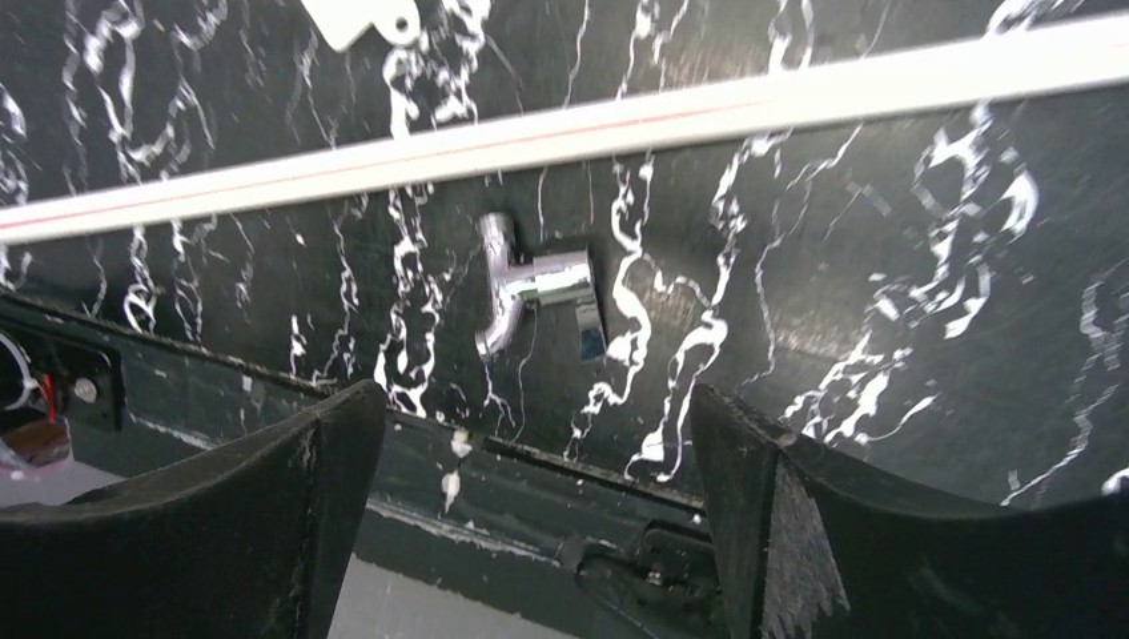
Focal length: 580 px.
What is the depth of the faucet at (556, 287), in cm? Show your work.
Physical size ≈ 5.5 cm
Edge pixels: (489, 286), (595, 288)
Apparent size = √((595 - 489)² + (288 - 286)²) = 106 px
Depth = focal length × physical size / apparent size = 580 × 5.5 / 106 = 30.1 cm
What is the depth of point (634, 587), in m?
0.354
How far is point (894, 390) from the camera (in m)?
0.293
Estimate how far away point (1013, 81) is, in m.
0.231
